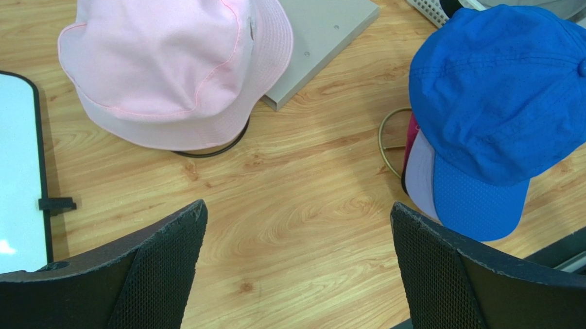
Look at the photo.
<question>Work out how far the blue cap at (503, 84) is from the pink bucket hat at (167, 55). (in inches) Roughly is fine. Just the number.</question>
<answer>11</answer>
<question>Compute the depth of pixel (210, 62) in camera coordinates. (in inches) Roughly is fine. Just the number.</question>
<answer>11</answer>
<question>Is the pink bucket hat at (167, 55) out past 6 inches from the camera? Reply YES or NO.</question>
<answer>YES</answer>
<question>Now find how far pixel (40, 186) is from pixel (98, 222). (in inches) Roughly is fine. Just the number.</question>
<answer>3</answer>
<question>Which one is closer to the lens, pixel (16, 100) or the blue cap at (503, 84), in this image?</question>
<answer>blue cap at (503, 84)</answer>
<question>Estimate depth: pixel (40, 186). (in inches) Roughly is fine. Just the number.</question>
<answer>14</answer>
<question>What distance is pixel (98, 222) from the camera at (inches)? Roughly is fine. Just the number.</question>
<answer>15</answer>
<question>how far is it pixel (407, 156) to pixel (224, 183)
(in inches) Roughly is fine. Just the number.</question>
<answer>10</answer>
